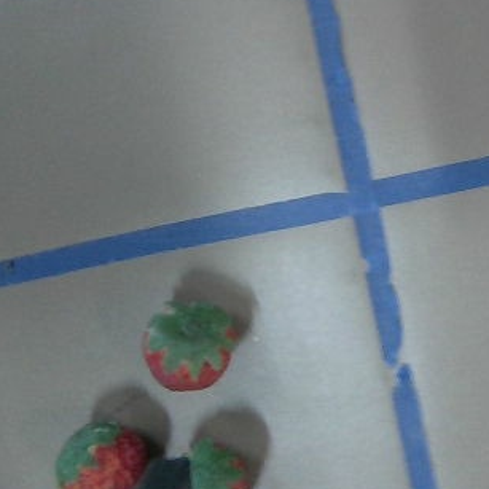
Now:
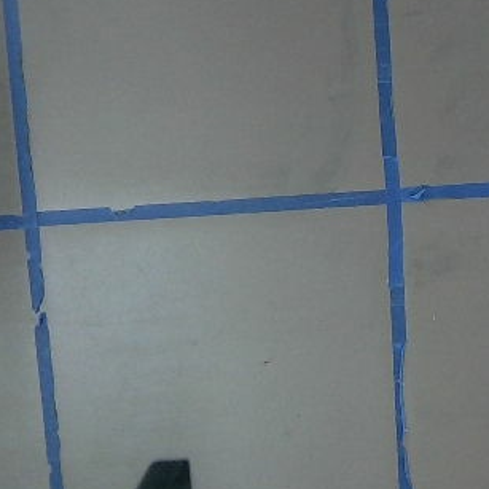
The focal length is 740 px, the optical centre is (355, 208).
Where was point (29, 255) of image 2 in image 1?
[365, 265]
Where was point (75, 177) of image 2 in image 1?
[436, 105]
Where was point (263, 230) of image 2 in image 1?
out of view
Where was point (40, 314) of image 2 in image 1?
[399, 368]
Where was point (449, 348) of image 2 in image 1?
out of view
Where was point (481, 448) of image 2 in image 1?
out of view
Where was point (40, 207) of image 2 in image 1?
[375, 173]
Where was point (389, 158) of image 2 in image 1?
out of view
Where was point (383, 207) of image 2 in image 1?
out of view
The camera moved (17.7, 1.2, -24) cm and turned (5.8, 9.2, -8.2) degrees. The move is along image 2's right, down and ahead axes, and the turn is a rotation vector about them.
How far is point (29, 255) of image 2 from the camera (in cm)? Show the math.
Match in image 1: (365, 265)
Lens distortion: small
Without the rotation = (365, 265) rotated by (-5.8, -9.2, 8.2) degrees = (231, 334)
Disparity in x = 231 - 29 = 202 px
Pixels from centre = 231 - 355 = -124 px
Depth = (focal length * move right - pixels from centre * move ahead) / disparity = (740 * 17.7 - (-124) * (-24)) / 202 = (13098 - 2976) / 202 = 10122 / 202 = 50.1 cm
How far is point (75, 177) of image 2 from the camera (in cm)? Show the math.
Match in image 1: (436, 105)
Lens distortion: small
Without the rotation = (436, 105) rotated by (-5.8, -9.2, 8.2) degrees = (325, 185)
Disparity in x = 325 - 75 = 250 px
Pixels from centre = 325 - 355 = -30 px
Depth = (focal length * move right - pixels from centre * move ahead) / disparity = (740 * 17.7 - (-30) * (-24)) / 250 = (13098 - 720) / 250 = 12378 / 250 = 49.5 cm
